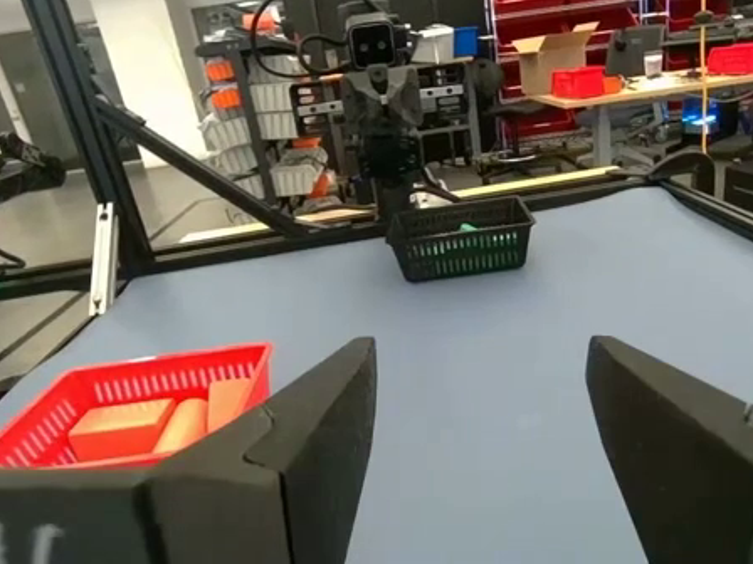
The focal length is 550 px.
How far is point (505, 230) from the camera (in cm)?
53.6
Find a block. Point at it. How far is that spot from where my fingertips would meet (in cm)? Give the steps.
Where the fingertips would meet: at (481, 357), depth ≈ 10.9 cm
Block: at (118, 430), depth ≈ 33.7 cm
Ahead = object depth − fingertip depth = 33.7 − 10.9 = 22.8 cm
Right of the fingertips ≈ -20.4 cm
Down from the fingertips ≈ 8.5 cm
Straight-line distance = √(ahead² + right² + down²) = √(22.8² + (-20.4)² + 8.5²) = 31.8 cm
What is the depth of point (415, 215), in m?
0.64
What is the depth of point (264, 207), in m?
0.70
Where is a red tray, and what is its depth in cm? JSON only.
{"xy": [175, 376], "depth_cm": 37.0}
